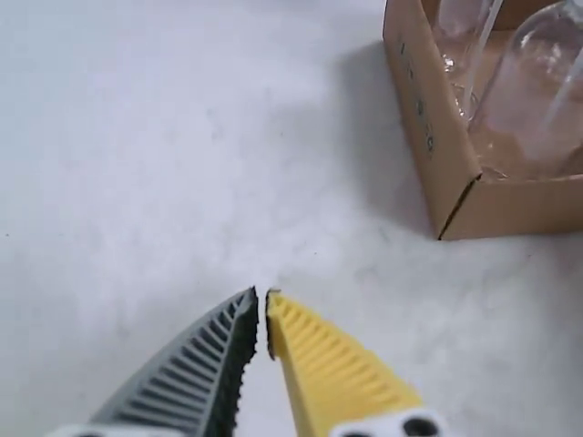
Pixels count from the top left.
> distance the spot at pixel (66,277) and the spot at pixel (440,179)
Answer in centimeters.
I'd say 17.5 cm.
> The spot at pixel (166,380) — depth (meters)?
Looks like 0.088 m.
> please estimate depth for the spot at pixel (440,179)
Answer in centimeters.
18.3 cm.
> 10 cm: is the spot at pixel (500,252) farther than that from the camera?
Yep.
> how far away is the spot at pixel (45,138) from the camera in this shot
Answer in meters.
The depth is 0.231 m.
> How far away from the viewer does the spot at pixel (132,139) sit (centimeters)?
Approximately 23.0 cm.
